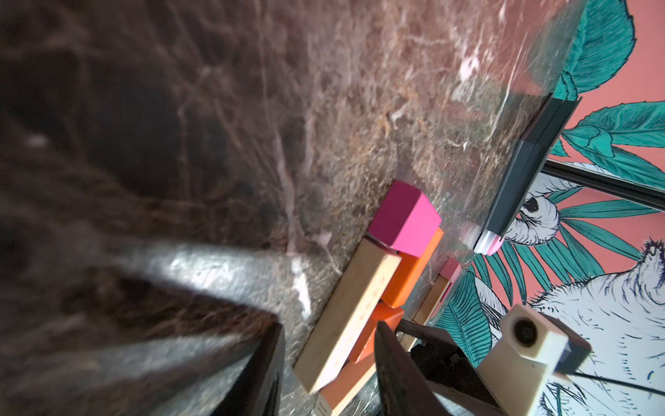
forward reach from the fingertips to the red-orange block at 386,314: 2 in.
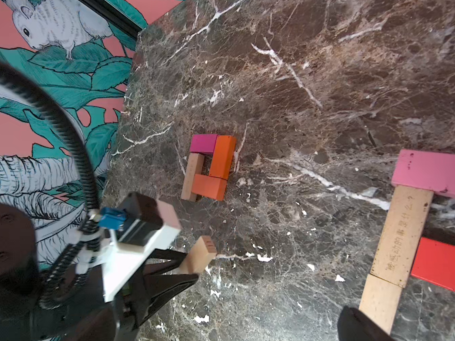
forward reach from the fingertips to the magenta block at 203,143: 12 in.
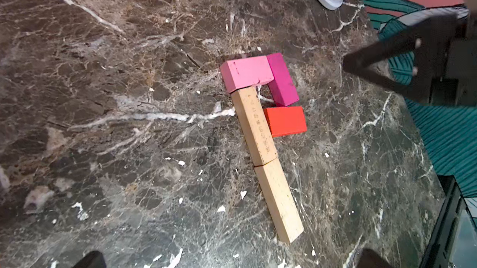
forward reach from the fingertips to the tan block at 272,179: 6 in.
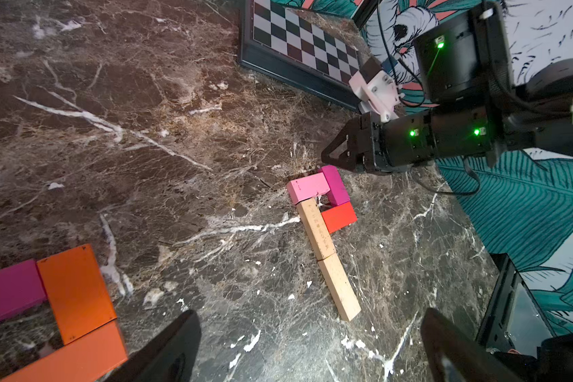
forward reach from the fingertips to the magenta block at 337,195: 9 in.
